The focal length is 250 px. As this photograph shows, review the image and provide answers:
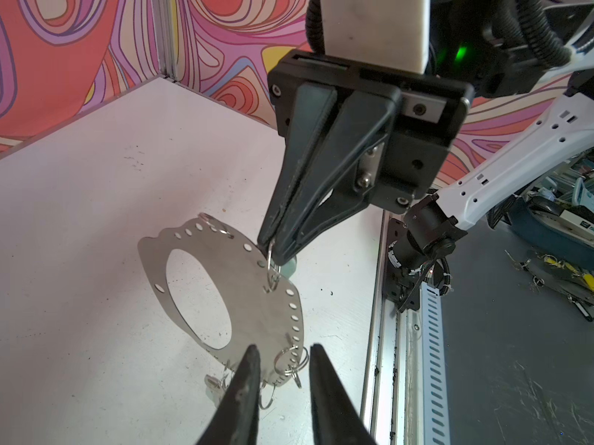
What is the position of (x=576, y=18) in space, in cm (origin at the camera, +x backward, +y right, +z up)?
(-18.0, 19.3, 13.2)

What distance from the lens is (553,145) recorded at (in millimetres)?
330

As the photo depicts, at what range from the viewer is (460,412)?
1.289 ft

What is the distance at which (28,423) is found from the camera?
25.5 centimetres

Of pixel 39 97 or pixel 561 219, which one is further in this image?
pixel 561 219

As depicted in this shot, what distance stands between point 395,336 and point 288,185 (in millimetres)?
418

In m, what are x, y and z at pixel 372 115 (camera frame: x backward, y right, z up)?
(-0.110, 0.033, 0.044)

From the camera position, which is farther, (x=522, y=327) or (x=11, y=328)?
(x=522, y=327)

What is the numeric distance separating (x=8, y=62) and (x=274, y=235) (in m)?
0.637

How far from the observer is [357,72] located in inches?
4.90

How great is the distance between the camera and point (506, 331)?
19.92 inches

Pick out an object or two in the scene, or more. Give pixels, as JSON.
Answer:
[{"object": "keyring", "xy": [271, 268]}]

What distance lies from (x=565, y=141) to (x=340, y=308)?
1.200 ft

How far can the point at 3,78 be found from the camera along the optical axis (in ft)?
1.347

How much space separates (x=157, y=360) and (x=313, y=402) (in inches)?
12.78

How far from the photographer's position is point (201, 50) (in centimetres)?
69.4

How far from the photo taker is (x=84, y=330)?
1.028 feet

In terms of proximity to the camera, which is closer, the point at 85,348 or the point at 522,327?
the point at 85,348
